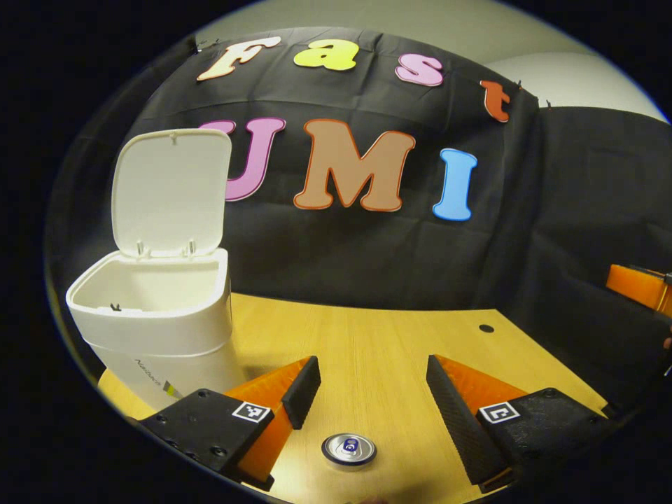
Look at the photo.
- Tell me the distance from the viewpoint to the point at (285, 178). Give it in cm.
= 61.3
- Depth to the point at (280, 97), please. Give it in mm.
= 528
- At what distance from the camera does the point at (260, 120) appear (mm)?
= 545
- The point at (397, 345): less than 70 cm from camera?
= Yes.
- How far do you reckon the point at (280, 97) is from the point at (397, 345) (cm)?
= 88.6
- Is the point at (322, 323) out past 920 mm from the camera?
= No.
